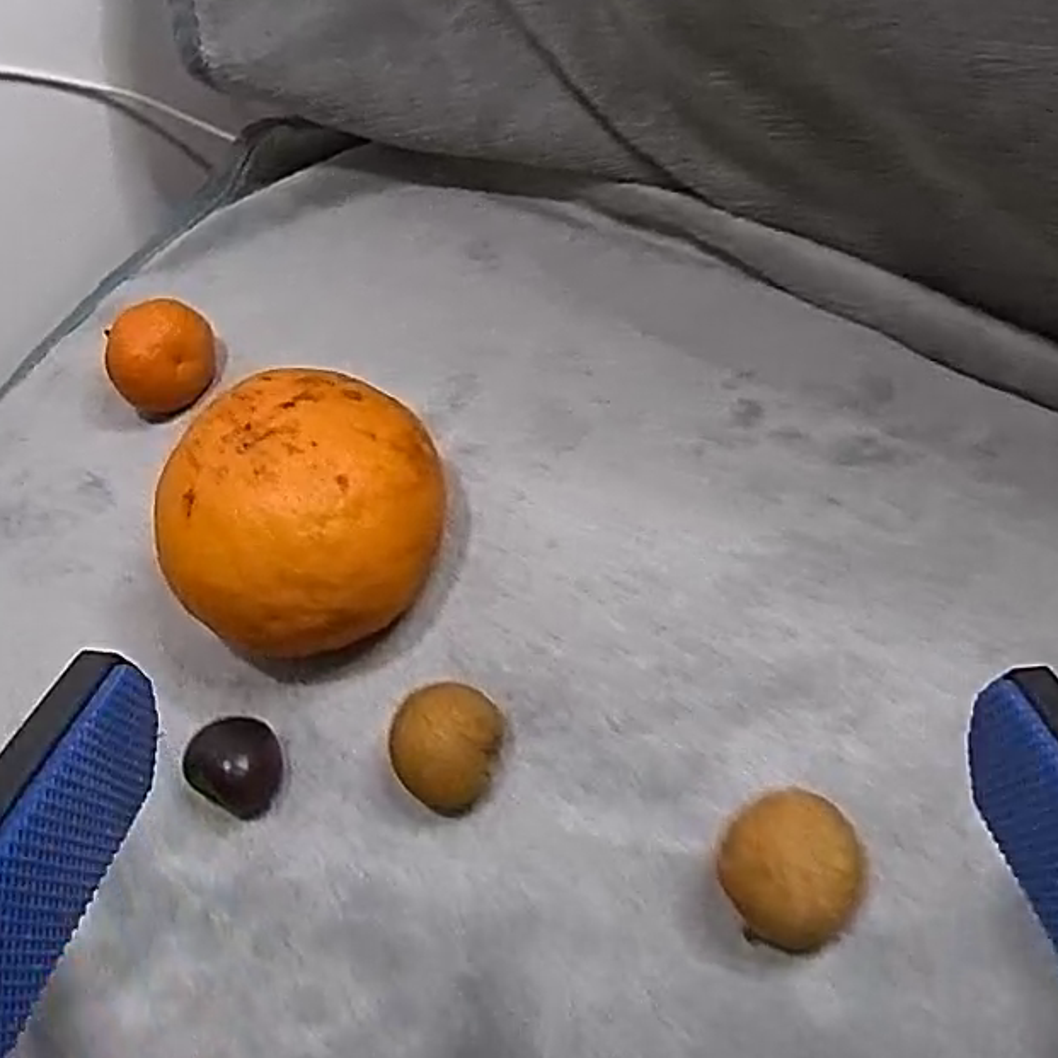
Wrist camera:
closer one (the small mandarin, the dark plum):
The dark plum
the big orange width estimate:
3 inches
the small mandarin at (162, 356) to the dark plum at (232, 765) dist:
6 inches
